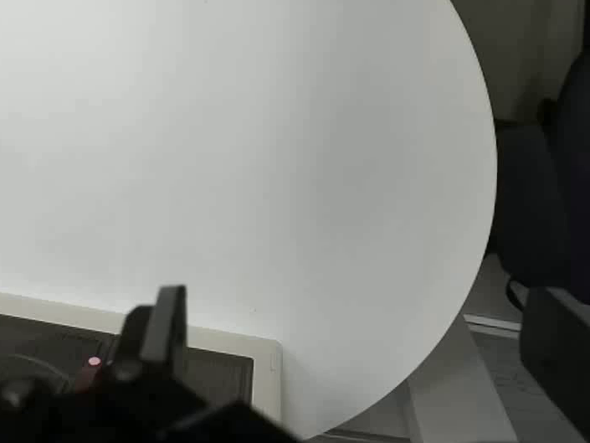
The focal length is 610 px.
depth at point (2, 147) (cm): 76.6
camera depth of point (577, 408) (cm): 14.1
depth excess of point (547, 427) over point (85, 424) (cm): 102.1
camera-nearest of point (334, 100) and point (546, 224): point (334, 100)
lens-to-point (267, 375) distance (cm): 82.5
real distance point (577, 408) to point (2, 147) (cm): 77.6
